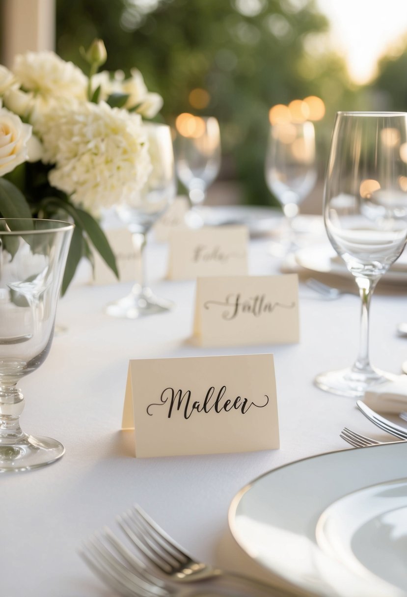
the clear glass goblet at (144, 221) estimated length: 19cm
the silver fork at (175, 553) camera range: 53cm
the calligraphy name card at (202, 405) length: 10cm
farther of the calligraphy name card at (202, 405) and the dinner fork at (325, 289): the dinner fork
